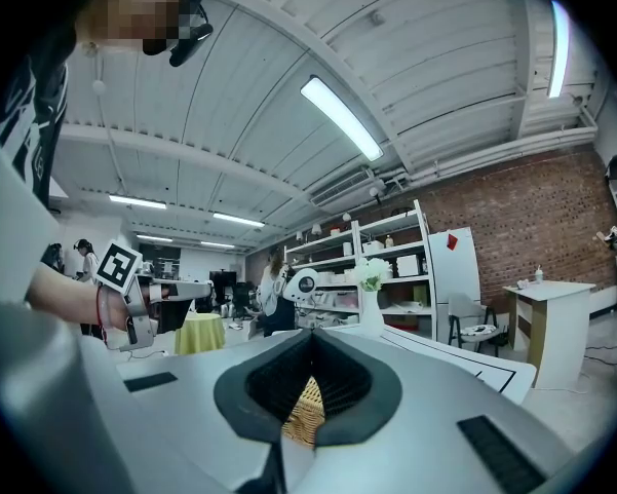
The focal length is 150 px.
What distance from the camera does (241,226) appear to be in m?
4.584

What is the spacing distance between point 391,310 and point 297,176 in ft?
8.585

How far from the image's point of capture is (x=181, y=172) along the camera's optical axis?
6.954 feet

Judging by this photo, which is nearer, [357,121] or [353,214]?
[357,121]

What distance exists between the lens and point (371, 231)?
2507 mm

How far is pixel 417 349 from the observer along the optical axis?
0.397 metres

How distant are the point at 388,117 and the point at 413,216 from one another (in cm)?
131.5

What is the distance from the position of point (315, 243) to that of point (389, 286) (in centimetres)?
159.2

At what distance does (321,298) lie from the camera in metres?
2.771

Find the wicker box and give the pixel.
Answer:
[307,411]

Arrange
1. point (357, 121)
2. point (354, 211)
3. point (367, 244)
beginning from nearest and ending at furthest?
point (357, 121)
point (367, 244)
point (354, 211)

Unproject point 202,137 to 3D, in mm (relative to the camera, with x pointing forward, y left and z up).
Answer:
(1614, 1424, 1490)

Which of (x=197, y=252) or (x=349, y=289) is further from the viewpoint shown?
(x=197, y=252)

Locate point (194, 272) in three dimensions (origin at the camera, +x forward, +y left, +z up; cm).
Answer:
(479.0, 408.1, -88.7)

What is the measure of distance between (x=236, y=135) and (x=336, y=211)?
7.812 feet

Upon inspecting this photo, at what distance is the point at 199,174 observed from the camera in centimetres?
227.1

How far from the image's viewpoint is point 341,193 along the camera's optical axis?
106.82 inches

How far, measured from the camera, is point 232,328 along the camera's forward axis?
3.378 meters
